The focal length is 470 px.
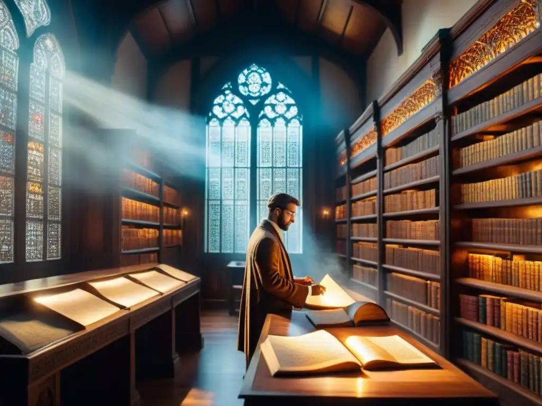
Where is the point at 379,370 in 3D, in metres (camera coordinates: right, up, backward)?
(0.38, -0.59, -1.67)

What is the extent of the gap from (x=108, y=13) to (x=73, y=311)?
19.1 ft

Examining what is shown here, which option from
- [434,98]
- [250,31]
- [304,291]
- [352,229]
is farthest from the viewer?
[250,31]

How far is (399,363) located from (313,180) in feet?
25.0

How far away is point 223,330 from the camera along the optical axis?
6934 mm

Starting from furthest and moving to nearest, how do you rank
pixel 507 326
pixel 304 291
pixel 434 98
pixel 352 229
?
pixel 352 229
pixel 434 98
pixel 507 326
pixel 304 291

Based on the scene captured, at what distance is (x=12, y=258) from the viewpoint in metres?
4.96

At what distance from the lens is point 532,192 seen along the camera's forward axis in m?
3.13

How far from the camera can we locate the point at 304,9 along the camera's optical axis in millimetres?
8562

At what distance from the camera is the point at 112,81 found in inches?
288

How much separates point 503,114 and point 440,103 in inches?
36.1

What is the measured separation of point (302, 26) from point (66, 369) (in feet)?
25.3

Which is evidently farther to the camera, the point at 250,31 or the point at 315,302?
the point at 250,31

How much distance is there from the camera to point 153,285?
4461mm

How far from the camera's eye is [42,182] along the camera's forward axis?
555 centimetres

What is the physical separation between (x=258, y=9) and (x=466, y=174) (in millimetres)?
6543

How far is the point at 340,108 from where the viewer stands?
30.9ft

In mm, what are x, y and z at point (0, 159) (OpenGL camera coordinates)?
(-2744, 437, -4797)

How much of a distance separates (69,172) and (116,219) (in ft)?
3.06

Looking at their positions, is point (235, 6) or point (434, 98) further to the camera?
point (235, 6)

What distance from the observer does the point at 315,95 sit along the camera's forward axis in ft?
30.9

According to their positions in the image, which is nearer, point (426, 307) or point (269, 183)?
point (426, 307)

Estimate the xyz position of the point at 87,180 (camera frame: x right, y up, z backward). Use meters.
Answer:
(-2.28, 0.28, -5.86)
